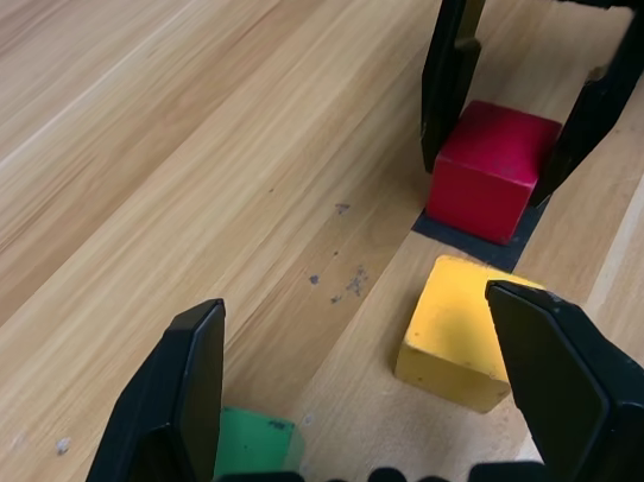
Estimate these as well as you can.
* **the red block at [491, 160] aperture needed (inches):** 1.5
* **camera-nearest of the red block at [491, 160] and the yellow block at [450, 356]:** yellow block
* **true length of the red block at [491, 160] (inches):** 2.1
